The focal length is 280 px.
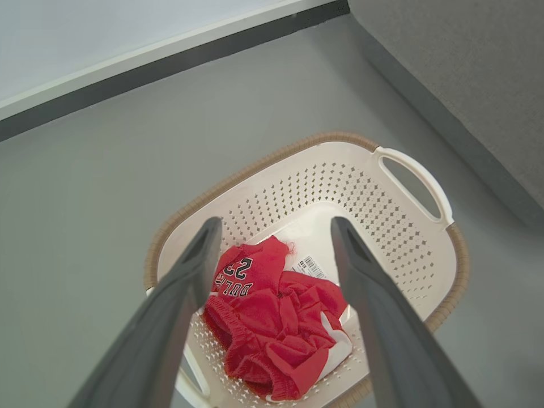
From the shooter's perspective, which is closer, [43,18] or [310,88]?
[43,18]

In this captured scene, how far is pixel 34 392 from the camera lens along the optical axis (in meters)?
0.333

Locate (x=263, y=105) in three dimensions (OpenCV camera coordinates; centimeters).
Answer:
(-1.5, -19.0, 53.7)

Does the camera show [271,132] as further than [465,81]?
Yes

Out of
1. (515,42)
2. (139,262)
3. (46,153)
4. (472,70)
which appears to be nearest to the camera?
(515,42)

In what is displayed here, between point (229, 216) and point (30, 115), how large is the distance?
1.465 ft

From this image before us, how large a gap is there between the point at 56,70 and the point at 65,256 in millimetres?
315

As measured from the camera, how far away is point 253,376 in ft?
0.915

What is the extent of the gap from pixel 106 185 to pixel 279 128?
0.317 metres

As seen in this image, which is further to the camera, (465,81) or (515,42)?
(465,81)

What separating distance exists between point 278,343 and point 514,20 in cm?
43.2

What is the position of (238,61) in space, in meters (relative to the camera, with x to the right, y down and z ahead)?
(-0.067, -0.299, 0.583)

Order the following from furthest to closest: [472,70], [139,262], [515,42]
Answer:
[139,262]
[472,70]
[515,42]

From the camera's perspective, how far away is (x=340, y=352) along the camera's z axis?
30.3cm

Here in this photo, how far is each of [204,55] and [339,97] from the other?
0.948 feet

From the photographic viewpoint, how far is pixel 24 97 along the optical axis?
1.487 feet

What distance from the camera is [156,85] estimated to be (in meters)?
0.554

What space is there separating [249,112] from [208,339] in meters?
0.401

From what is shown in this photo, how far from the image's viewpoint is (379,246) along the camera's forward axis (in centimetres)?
40.1

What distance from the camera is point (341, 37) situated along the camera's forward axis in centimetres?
61.4

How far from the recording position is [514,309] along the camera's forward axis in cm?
38.3

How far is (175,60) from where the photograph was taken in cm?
55.1

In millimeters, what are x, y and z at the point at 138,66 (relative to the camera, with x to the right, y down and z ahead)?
(-248, -259, 518)
